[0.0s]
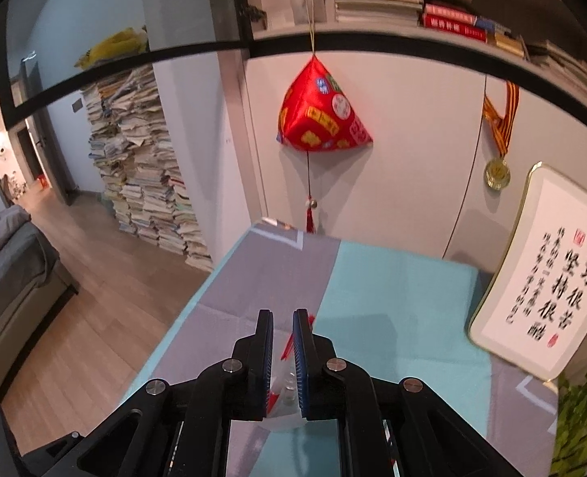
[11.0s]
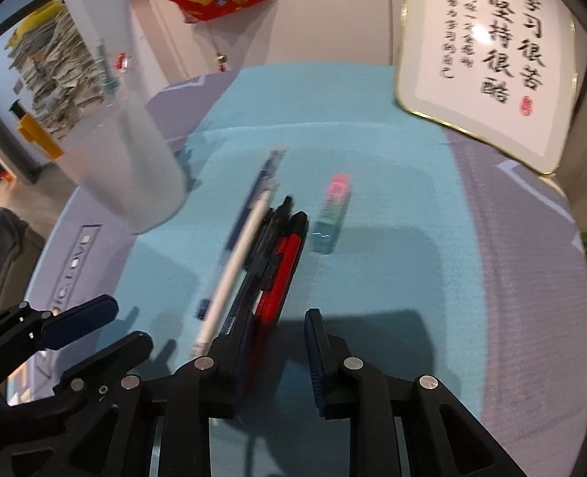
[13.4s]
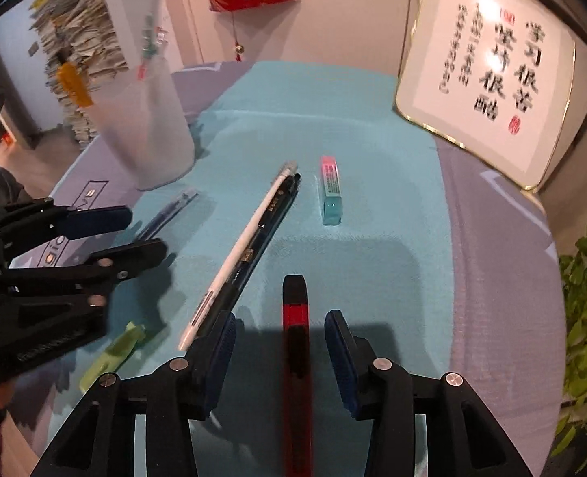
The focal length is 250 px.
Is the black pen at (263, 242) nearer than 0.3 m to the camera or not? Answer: Yes
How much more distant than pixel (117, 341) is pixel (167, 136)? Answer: 0.050 m behind.
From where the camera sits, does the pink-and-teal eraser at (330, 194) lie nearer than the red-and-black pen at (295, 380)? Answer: No
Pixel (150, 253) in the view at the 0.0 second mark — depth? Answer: About 1.246 m.
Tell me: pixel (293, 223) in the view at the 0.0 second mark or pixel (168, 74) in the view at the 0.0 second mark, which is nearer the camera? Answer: Pixel (168, 74) in the view at the 0.0 second mark, by the look of it.
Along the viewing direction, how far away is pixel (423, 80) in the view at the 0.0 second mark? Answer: Close to 0.364 m.
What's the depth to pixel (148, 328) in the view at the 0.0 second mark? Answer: About 0.882 m.
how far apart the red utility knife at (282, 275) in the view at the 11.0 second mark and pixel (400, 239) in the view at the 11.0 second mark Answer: Close to 0.075 m.
